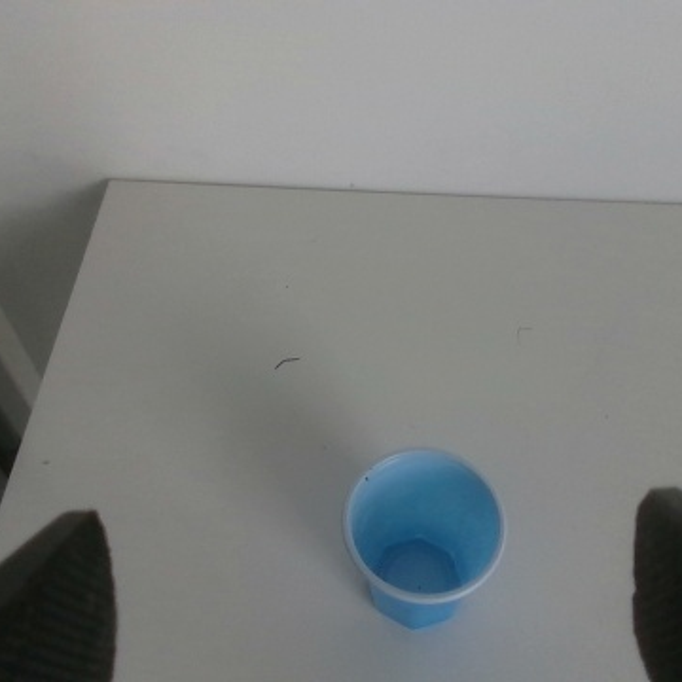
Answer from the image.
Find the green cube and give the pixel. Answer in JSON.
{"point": null}
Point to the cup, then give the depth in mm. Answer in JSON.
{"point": [425, 537], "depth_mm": 457}
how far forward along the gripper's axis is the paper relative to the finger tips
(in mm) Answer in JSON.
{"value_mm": null}
